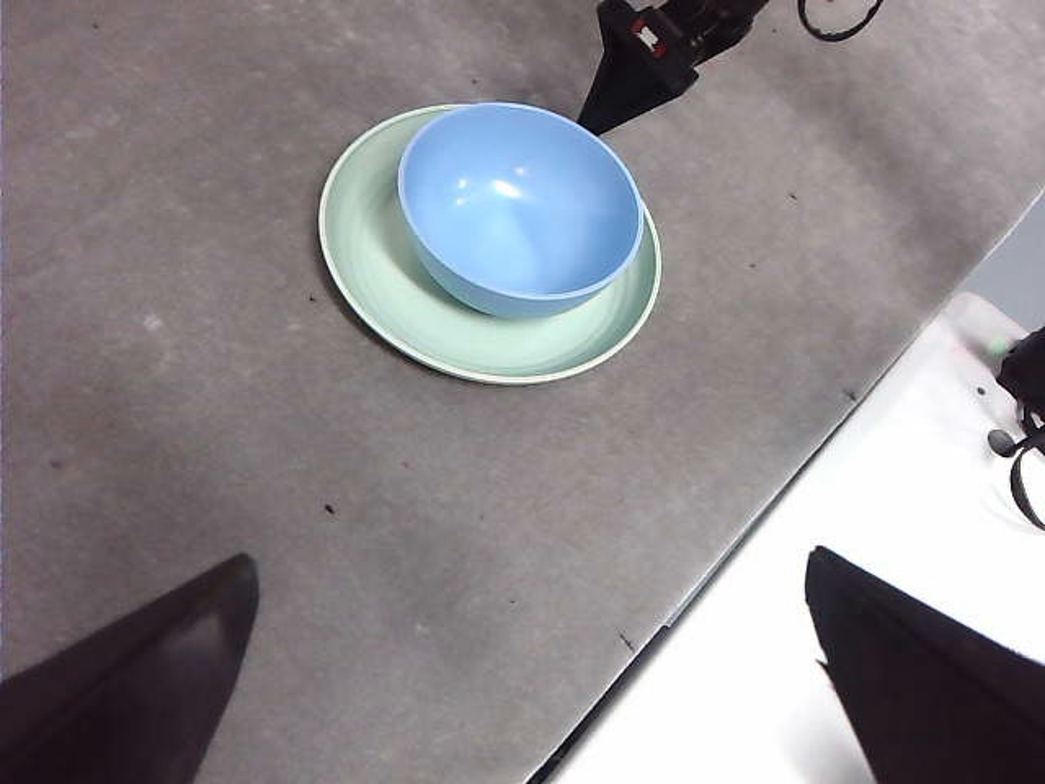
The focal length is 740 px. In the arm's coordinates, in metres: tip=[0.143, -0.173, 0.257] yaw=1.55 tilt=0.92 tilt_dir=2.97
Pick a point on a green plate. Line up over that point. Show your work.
Green plate: at (379, 273)
Where the gripper would land: (435, 746)
Error right in the picture: about -0.049 m
Error up in the picture: about 0.238 m
Picture right, in the arm's axes = (cos(yaw), sin(yaw)) = (cos(1.55), sin(1.55)) = (0.021, 1.000)
Picture up, in the arm's axes = (-sin(yaw), cos(yaw)) = (-1.000, 0.021)
Move = error right * picture right + error up * picture up = -0.049 * (0.021, 1.000) + 0.238 * (-1.000, 0.021) = (-0.239, -0.044) m
New position = tip + move = (0.143, -0.173) + (-0.239, -0.044) = (-0.096, -0.217) m
Distance to move = sqrt((-0.239)^2 + (-0.044)^2) = 0.243 m
Lined up before moving (within 0.02 m)? 0.243 >= 0.02, so no
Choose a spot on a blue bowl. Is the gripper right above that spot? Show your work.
Blue bowl: at (520, 208)
Where the gripper would land: (435, 746)
Error right in the picture: about 0.031 m
Error up in the picture: about 0.305 m
Picture right, in the arm's axes = (cos(yaw), sin(yaw)) = (cos(1.55), sin(1.55)) = (0.021, 1.000)
Picture up, in the arm's axes = (-sin(yaw), cos(yaw)) = (-1.000, 0.021)
Move = error right * picture right + error up * picture up = 0.031 * (0.021, 1.000) + 0.305 * (-1.000, 0.021) = (-0.304, 0.037) m
New position = tip + move = (0.143, -0.173) + (-0.304, 0.037) = (-0.161, -0.136) m
Distance to move = sqrt((-0.304)^2 + 0.037^2) = 0.306 m
Lined up (within 0.02 m)? 0.306 >= 0.02, so no
